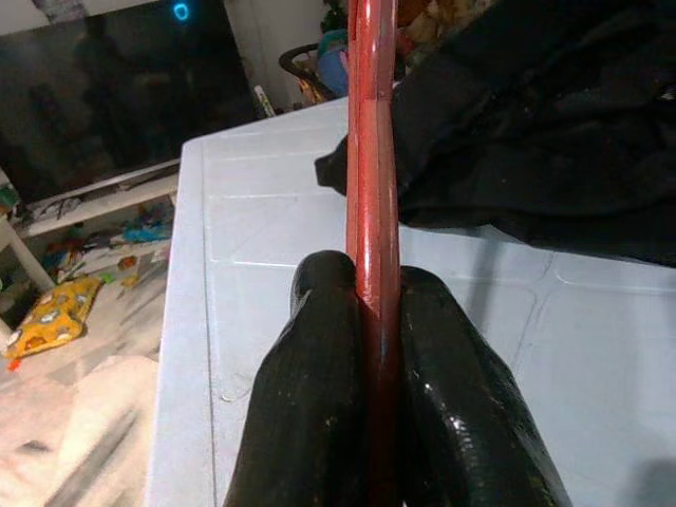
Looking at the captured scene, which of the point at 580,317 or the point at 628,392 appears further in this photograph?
the point at 580,317

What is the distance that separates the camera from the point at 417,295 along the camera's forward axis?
7.5 centimetres

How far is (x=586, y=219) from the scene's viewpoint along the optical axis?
22.1 cm

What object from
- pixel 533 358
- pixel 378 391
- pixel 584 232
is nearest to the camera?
pixel 378 391

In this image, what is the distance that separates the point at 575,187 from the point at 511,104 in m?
0.057

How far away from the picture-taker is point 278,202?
0.403m

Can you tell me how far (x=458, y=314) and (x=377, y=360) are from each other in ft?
0.051

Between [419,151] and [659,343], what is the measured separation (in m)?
0.145

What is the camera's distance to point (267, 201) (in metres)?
0.409

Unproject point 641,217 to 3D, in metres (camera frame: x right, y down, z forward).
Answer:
(0.147, -0.017, 0.209)

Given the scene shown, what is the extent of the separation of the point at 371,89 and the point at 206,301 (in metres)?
0.215

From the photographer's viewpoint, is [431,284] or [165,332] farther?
[165,332]

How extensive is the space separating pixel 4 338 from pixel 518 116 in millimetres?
1809

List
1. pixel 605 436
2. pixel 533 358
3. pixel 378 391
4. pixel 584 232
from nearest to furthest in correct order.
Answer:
pixel 378 391
pixel 605 436
pixel 533 358
pixel 584 232

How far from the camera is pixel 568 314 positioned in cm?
20.5

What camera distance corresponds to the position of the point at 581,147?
23.0 centimetres

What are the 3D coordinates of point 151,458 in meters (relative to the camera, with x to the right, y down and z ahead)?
(-0.083, 0.090, 0.186)

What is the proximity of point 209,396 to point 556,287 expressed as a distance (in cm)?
18.4

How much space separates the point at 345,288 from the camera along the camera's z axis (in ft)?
0.247

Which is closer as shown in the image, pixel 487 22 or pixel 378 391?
pixel 378 391

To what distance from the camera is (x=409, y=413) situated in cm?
6.5

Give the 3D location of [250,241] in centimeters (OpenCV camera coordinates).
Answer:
(-7.3, -0.9, 34.3)

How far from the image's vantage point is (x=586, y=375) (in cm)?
17.5
